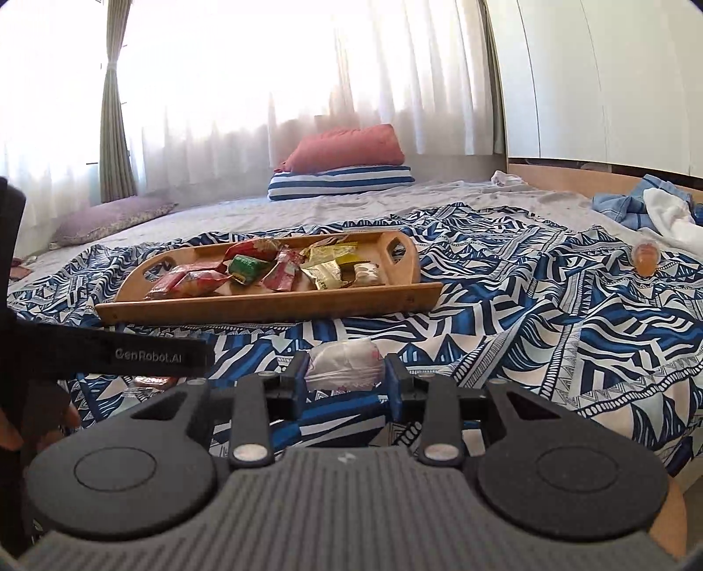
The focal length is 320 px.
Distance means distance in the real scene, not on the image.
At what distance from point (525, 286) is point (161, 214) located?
173.3 cm

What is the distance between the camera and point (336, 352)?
0.451 feet

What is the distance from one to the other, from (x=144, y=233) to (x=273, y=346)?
1058 mm

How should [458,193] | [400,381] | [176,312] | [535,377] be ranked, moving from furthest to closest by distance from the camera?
[458,193] → [176,312] → [535,377] → [400,381]

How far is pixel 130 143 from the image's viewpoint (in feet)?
5.142

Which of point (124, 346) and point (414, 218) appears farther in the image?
point (414, 218)

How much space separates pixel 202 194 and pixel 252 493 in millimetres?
1939

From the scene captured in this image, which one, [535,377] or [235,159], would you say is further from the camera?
[235,159]

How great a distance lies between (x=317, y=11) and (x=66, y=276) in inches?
71.63

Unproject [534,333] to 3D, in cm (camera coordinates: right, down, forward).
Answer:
(13.4, 3.8, 20.6)

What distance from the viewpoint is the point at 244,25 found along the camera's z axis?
1.415 meters

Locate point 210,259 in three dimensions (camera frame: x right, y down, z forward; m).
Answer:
(-0.226, -0.033, 0.508)

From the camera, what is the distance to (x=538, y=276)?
0.326 metres

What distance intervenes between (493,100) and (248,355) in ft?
6.407

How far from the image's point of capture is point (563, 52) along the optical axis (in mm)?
803

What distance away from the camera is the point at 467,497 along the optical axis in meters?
0.043

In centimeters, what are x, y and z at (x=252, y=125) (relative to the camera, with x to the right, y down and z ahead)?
(-52.2, -85.3, 161.9)

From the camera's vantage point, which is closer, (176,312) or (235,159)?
(176,312)

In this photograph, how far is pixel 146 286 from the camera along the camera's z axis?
1.217 feet

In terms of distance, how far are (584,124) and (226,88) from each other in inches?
69.20

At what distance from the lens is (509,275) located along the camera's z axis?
312 millimetres

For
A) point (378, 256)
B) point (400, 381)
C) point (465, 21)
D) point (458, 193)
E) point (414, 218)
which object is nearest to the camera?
point (400, 381)

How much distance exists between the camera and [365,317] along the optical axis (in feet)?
0.976
